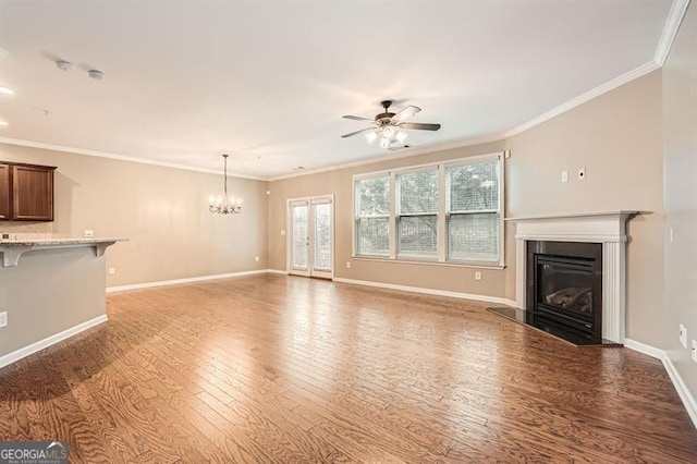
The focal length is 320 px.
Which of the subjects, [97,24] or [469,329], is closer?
[97,24]

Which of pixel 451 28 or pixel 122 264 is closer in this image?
pixel 451 28

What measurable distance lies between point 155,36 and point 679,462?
4.36 metres

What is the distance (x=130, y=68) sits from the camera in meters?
3.01

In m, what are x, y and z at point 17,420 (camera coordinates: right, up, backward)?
(-2.08, -1.19, -2.02)

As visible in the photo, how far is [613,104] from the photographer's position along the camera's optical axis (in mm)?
3443

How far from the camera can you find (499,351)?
10.5 feet

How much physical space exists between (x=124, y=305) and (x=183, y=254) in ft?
7.67

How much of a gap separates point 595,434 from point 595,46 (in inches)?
117

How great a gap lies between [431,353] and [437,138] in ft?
12.0

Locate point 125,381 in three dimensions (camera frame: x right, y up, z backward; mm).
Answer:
(-1784, -1199, -2562)

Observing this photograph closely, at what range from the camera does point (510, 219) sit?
470 cm

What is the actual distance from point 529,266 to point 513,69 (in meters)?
2.72

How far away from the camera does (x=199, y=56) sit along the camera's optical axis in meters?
2.81

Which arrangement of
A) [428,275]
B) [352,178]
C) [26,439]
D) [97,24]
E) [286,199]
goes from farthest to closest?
1. [286,199]
2. [352,178]
3. [428,275]
4. [97,24]
5. [26,439]

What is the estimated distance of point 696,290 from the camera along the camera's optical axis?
201cm

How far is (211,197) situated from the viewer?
22.4 feet

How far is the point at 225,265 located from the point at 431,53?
713cm

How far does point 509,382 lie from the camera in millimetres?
2549

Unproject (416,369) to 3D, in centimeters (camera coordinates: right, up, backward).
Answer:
(59, -120, -279)

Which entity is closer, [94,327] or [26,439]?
[26,439]

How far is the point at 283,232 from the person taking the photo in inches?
351

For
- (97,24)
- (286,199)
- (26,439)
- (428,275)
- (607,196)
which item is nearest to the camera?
(26,439)
